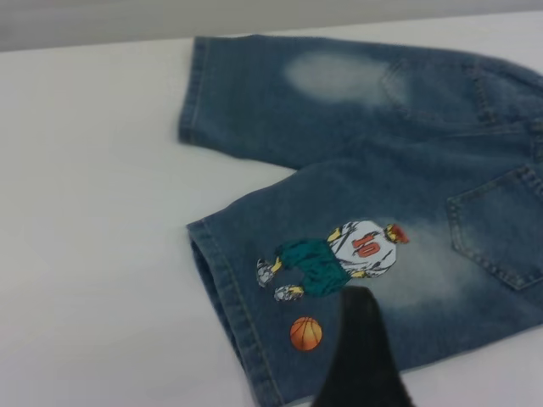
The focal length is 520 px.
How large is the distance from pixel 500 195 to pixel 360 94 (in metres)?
0.207

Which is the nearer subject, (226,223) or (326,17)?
(226,223)

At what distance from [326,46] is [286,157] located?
0.208 metres

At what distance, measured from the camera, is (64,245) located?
1.614 ft

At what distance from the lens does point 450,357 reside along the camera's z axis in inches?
18.02

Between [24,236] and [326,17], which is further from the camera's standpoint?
[326,17]

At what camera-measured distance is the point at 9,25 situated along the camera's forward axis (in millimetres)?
666

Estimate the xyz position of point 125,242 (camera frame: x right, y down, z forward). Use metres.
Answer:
(-0.146, 0.031, 0.500)

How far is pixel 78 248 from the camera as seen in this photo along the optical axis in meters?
0.491

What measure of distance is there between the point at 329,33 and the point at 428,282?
42.4 centimetres

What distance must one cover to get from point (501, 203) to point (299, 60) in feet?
1.000

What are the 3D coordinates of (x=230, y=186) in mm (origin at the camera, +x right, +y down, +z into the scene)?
(-50, -25, 554)

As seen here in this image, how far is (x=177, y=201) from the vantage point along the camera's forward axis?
535 mm

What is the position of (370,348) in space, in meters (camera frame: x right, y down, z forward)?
(0.017, 0.026, 0.095)

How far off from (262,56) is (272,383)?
0.425 metres

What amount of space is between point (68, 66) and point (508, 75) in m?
0.572

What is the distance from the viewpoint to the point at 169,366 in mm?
433

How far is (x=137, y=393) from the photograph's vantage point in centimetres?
41.9

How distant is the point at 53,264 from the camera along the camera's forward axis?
479 mm

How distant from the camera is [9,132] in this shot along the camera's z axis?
57.0 cm
